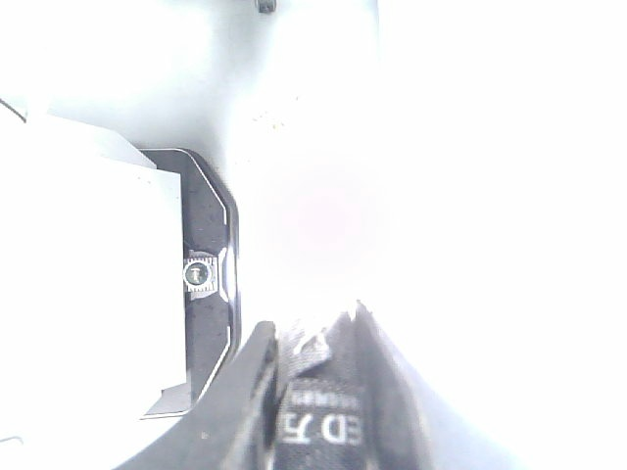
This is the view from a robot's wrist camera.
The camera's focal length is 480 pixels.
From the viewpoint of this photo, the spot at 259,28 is 108.6 centimetres away.
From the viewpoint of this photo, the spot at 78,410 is 55.9 centimetres away.
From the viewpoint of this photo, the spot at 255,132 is 105.9 centimetres away.
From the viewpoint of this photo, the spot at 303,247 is 104.3 centimetres away.
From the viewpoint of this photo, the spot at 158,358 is 74.2 centimetres away.
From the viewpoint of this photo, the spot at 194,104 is 105.0 centimetres away.
